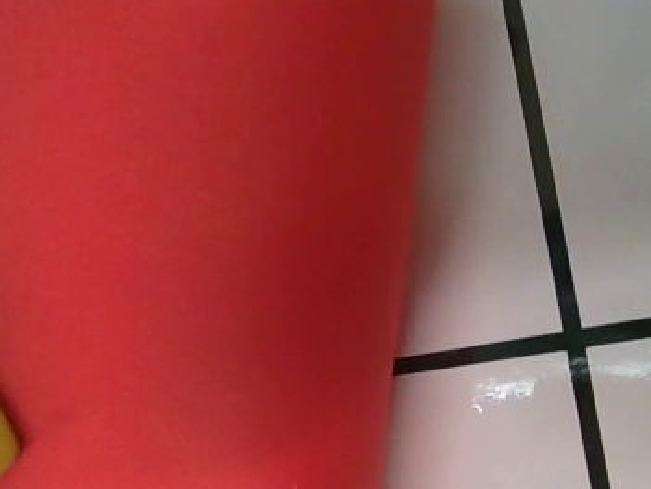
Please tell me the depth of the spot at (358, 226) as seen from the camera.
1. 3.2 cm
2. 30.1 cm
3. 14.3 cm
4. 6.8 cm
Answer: 3. 14.3 cm
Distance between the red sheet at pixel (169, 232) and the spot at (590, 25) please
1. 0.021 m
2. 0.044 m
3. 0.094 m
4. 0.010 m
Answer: 3. 0.094 m
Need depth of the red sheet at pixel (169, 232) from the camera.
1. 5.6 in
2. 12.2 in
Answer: 1. 5.6 in
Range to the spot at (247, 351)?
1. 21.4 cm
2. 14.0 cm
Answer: 2. 14.0 cm
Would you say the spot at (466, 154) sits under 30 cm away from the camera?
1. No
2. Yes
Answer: 2. Yes
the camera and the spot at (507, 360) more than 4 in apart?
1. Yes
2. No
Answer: 1. Yes
